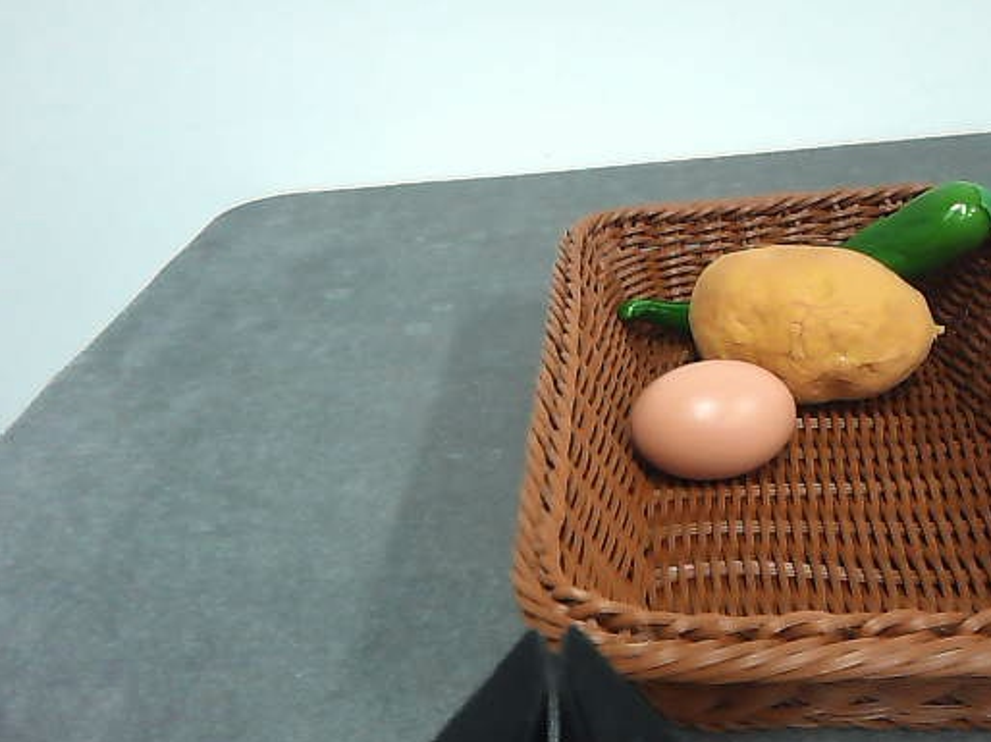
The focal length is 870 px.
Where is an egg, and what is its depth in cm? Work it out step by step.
Position in the image: (714, 419)
Opposite edges: (631, 420), (795, 420)
Apparent size = 795 - 631 = 164 px
Real size ≈ 5.9 cm
Depth = focal length · real size / apparent size = 870 · 5.9 / 164 = 31.3 cm
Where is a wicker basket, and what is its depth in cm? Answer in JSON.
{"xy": [939, 559], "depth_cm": 28.2}
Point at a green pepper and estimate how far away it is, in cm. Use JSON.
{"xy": [953, 216], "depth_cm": 36.3}
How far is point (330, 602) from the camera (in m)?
0.307
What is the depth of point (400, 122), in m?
0.689
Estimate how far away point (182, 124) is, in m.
0.691
